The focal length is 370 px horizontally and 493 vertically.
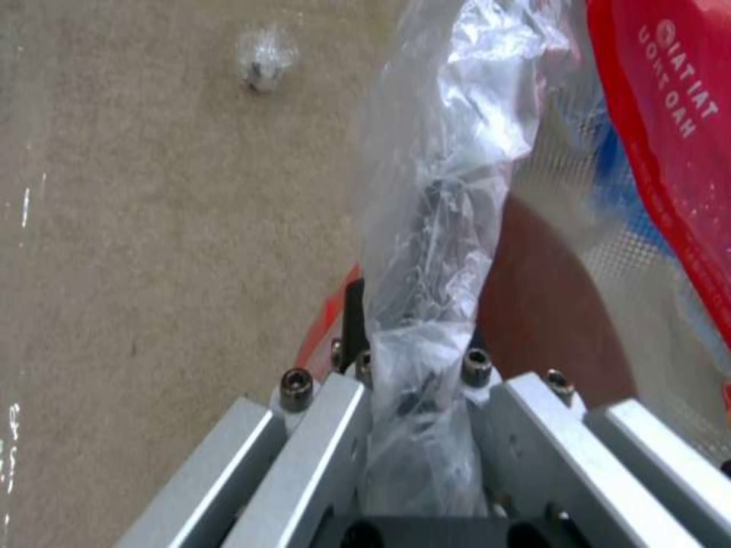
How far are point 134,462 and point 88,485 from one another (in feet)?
0.126

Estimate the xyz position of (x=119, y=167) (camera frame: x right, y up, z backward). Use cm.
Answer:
(-30.9, 9.9, -46.9)

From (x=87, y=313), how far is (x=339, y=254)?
0.981 ft

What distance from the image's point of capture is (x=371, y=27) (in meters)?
0.735

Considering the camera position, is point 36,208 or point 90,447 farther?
point 36,208

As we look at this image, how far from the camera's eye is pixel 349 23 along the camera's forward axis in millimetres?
715

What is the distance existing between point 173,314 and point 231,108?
10.06 inches

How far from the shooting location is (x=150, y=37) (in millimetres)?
552

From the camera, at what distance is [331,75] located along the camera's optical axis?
650 mm

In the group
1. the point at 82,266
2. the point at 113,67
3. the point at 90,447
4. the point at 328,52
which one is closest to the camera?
the point at 90,447

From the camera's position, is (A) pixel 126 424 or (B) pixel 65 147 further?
(B) pixel 65 147

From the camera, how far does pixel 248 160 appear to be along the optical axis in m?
0.535

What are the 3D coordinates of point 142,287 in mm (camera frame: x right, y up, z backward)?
(-257, -13, -429)

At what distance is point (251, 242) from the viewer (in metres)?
0.493

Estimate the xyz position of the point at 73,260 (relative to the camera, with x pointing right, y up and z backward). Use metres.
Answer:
(-0.326, 0.009, -0.415)

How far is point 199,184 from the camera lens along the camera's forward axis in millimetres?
497

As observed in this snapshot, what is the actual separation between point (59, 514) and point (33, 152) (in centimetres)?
31.3

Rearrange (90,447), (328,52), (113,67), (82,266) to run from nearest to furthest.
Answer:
(90,447) < (82,266) < (113,67) < (328,52)

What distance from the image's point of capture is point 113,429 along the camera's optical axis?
0.373 meters

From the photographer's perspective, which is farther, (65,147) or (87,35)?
(87,35)

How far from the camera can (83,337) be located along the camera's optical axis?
1.287 ft

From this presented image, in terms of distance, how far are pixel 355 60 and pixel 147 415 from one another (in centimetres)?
54.4

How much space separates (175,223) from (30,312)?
0.157m
